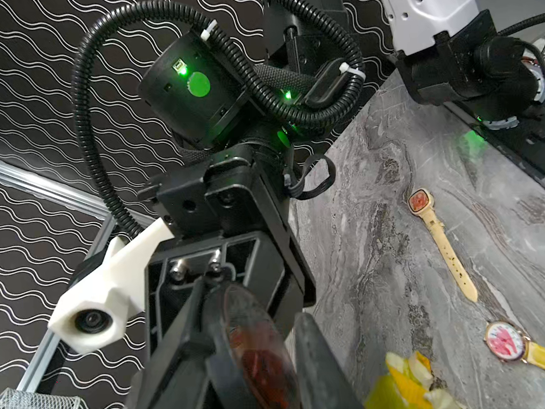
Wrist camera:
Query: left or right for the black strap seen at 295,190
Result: Right
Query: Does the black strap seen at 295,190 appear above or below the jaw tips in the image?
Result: Above
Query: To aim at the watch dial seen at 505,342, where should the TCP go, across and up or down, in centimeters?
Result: Right 22.4 centimeters, down 15.9 centimeters
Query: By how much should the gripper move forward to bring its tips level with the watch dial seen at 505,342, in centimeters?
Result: Approximately 10.0 centimeters
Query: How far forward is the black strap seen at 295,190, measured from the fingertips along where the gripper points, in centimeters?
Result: Approximately 7.9 centimeters
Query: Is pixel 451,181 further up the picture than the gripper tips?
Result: Yes
